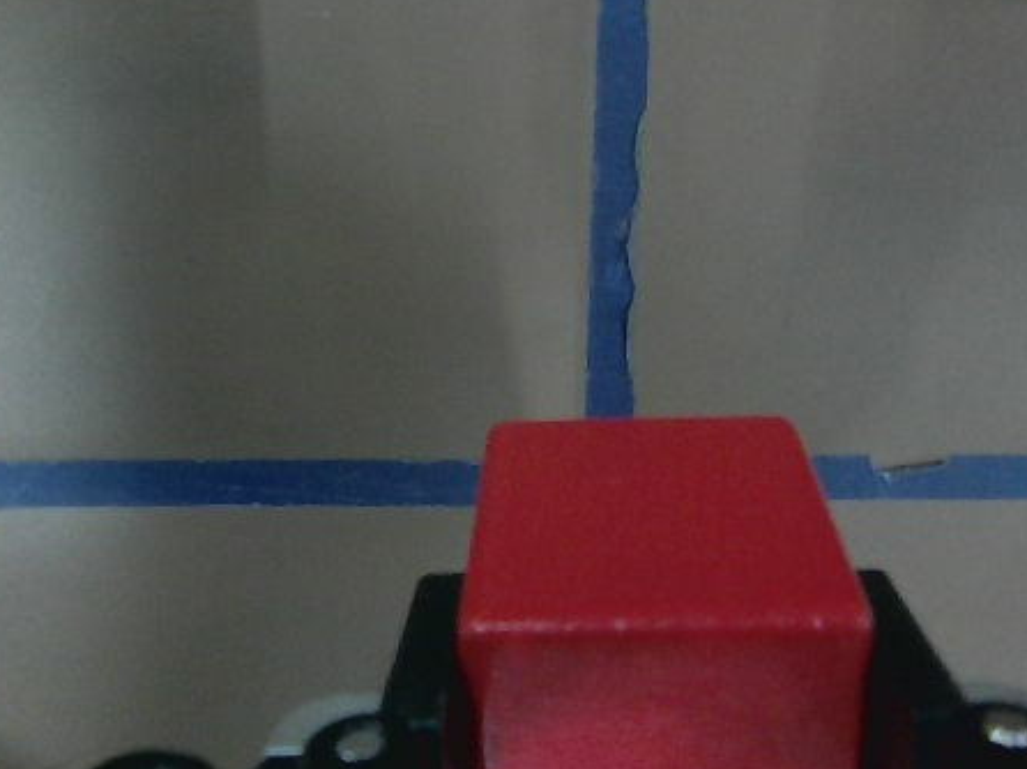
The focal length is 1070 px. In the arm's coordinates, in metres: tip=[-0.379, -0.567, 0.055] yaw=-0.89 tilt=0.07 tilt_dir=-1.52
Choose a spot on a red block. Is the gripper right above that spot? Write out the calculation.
Red block: pixel (664, 634)
Spot straight below the gripper: (648, 631)
Offset right in the picture ≈ -0.002 m
Offset up in the picture ≈ 0.015 m
Picture right, in the arm's axes = (cos(yaw), sin(yaw)) = (cos(-0.89), sin(-0.89)) = (0.629, -0.777)
Picture up, in the arm's axes = (-sin(yaw), cos(yaw)) = (0.777, 0.629)
Move = offset right × picture right + offset up × picture up = -0.002 × (0.629, -0.777) + 0.015 × (0.777, 0.629) = (0.010, 0.011) m
Goal = tip + move = (-0.379, -0.567) + (0.010, 0.011) = (-0.369, -0.556) m
Length of the move = √(0.010² + 0.011²) = 0.015 m
Lined up (within 0.02 m)? 0.015 < 0.02, so yes
